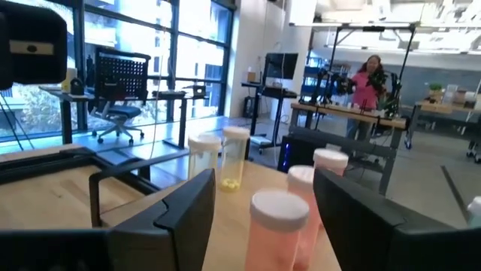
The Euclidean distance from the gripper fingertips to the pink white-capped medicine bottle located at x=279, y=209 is 0.6 inches.
